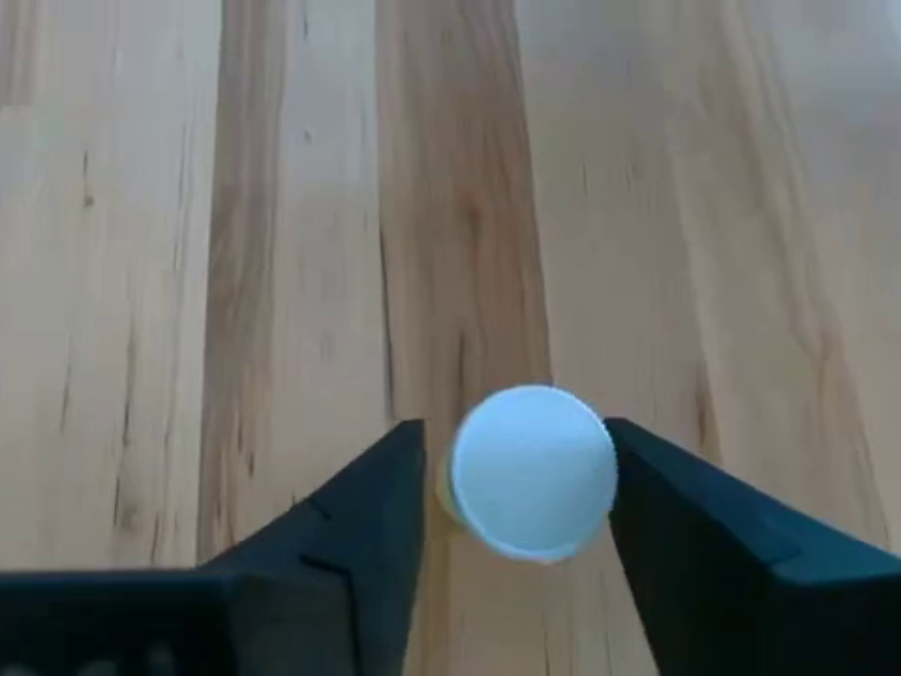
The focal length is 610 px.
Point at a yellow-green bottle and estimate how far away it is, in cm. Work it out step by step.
Position in the image: (530, 472)
Opposite edges: (461, 421), (603, 523)
Size in pixels = sqrt((603 - 461)^2 + (523 - 421)^2) = 175 px
Physical size ≈ 2.6 cm
Distance from the camera = focal length * physical size / size in pixels = 610 * 2.6 / 175 = 9.1 cm
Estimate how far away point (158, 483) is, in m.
0.140
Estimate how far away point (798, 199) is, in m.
0.184
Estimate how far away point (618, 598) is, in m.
0.147
